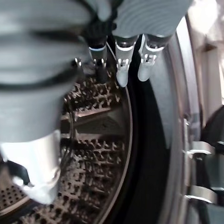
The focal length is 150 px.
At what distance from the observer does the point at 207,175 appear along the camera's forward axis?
154mm

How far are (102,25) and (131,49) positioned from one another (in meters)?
0.072

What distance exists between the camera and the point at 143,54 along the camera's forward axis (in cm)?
13.7

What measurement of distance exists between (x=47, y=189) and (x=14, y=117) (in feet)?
0.180

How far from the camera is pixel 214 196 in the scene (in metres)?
0.132

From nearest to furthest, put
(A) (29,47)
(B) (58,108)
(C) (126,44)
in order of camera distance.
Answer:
(A) (29,47) < (B) (58,108) < (C) (126,44)

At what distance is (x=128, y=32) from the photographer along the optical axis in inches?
3.32

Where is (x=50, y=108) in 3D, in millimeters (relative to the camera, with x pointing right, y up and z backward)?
(-27, 2, -63)

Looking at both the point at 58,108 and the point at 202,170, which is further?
the point at 202,170

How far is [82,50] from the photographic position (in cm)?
6.2

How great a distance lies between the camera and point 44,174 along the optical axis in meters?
0.081

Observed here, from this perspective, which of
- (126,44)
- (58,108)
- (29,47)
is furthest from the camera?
(126,44)

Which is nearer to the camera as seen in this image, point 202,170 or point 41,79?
point 41,79

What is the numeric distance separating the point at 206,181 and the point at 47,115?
16.6 cm

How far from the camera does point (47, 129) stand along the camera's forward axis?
6.9 centimetres

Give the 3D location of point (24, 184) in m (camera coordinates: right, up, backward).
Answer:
(-0.051, -0.042, -0.081)

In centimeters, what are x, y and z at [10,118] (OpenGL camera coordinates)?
(-4.1, -0.3, -5.8)

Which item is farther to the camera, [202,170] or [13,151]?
[202,170]

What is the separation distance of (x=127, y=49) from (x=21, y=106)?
0.108m

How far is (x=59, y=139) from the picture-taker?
8.0 cm

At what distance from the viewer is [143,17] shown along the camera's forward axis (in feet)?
0.254

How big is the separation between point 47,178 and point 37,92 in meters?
0.056
